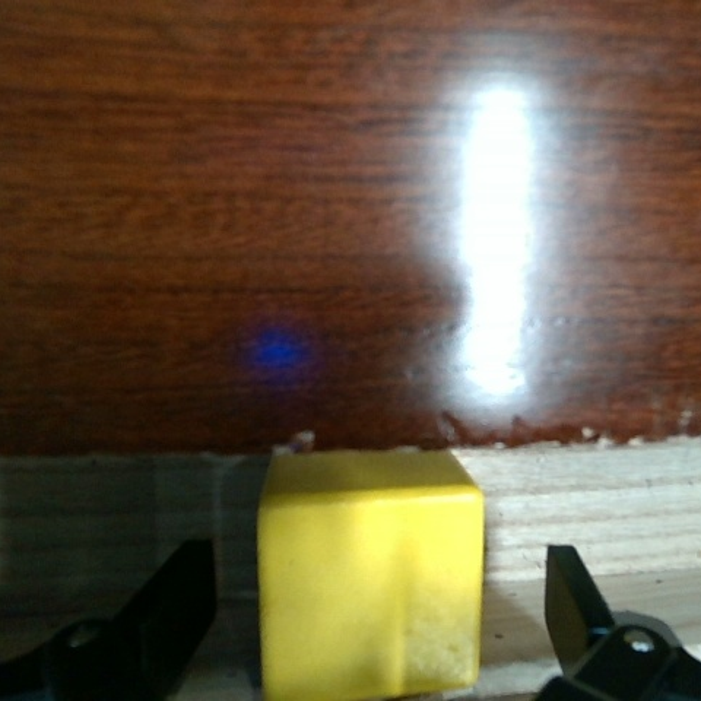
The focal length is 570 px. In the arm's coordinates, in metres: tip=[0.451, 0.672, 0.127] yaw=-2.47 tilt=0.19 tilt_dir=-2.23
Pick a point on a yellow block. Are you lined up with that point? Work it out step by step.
Yellow block: at (367, 571)
Where the gripper would land: (385, 558)
Error right in the image ~ -0.009 m
Error up in the image ~ 0.014 m, ignoring height (the point only appears below the landing spot because of the viewpoint)
Image right, in the arm's axes = (cos(yaw), sin(yaw)) = (cos(-2.47), sin(-2.47)) = (-0.783, -0.622)
Image up, in the arm's axes = (-sin(yaw), cos(yaw)) = (0.622, -0.783)
Move = error right * image right + error up * image up = -0.009 * (-0.783, -0.622) + 0.014 * (0.622, -0.783) = (0.016, -0.005) m
New position = tip + move = (0.451, 0.672) + (0.016, -0.005) = (0.467, 0.667) m
Distance to move = sqrt(0.016**2 + (-0.005)**2) = 0.017 m
Lined up (within 0.02 m)? 0.017 < 0.02, so yes
